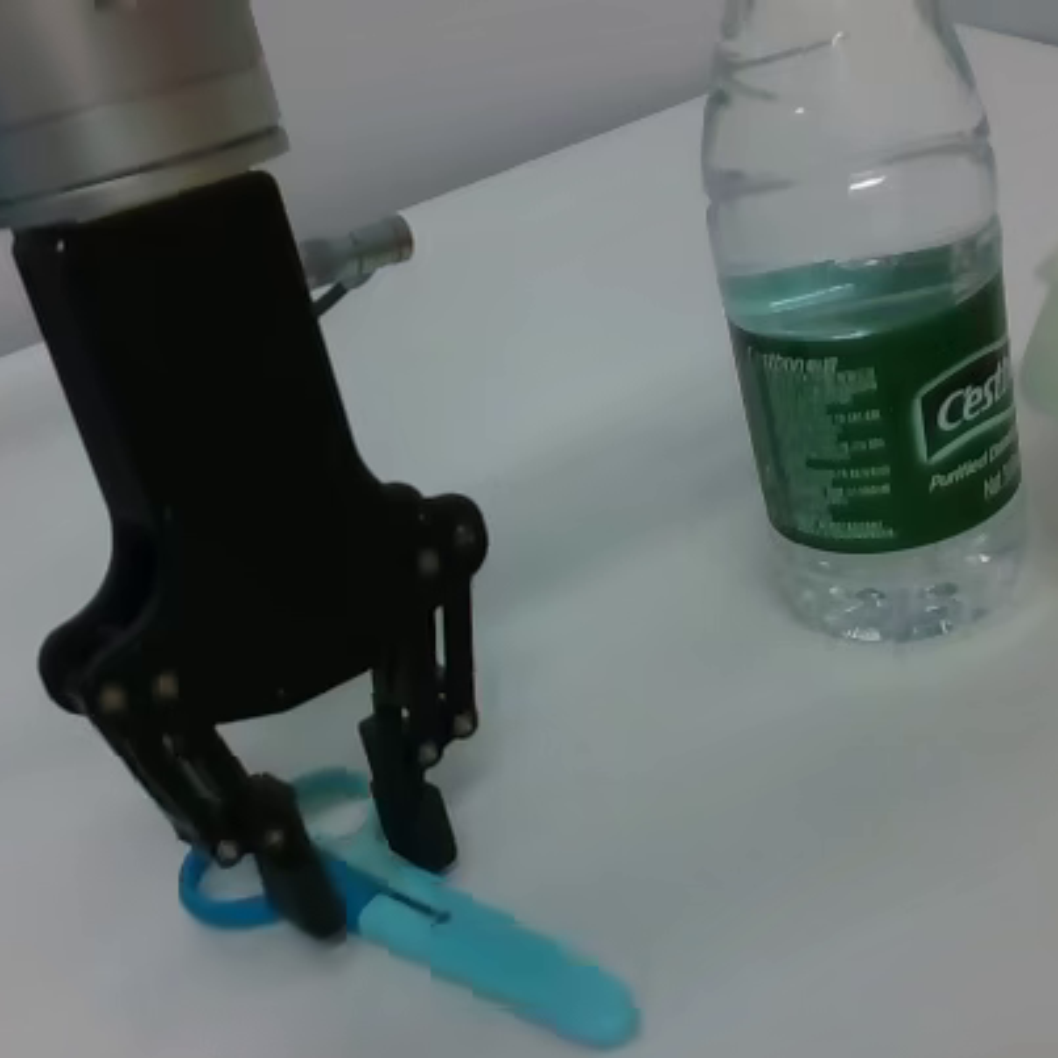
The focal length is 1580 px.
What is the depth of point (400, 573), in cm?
30.5
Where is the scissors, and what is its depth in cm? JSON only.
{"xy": [476, 946], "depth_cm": 32.1}
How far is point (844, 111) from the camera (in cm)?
31.0
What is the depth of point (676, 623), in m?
0.407
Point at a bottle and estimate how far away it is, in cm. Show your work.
Pixel: (844, 150)
Edges: (731, 329), (1003, 305)
Span in the image = √((1003 − 731)² + (329 − 305)²) = 273 px
Physical span ≈ 5.6 cm
Depth = focal length × physical span ÷ span in the image = 1580 × 5.6 ÷ 273 = 32.4 cm
